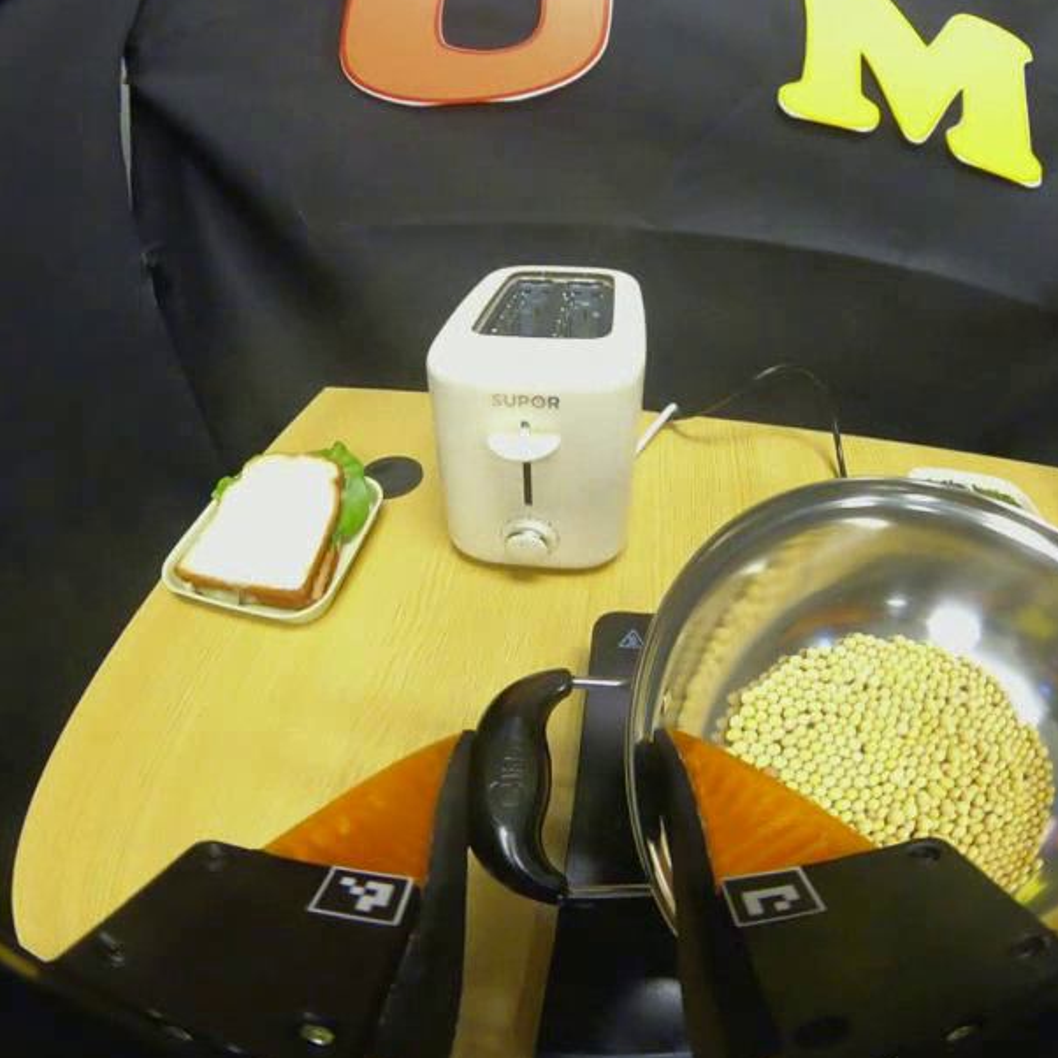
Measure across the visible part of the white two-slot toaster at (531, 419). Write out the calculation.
Physical size ≈ 11.0 cm
Opposite edges: (433, 419), (640, 419)
Size in the image = 640 - 433 = 207 px
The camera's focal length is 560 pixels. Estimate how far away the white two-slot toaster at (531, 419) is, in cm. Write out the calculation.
Depth = focal length · physical size / size in the image = 560 · 11.0 / 207 = 29.8 cm
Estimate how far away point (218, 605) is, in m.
0.292
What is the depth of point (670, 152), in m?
0.427
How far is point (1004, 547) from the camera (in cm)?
20.1
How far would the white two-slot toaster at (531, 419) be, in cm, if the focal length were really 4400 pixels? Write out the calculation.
Depth = focal length · physical size / size in the image = 4400 · 11.0 / 207 = 233.8 cm
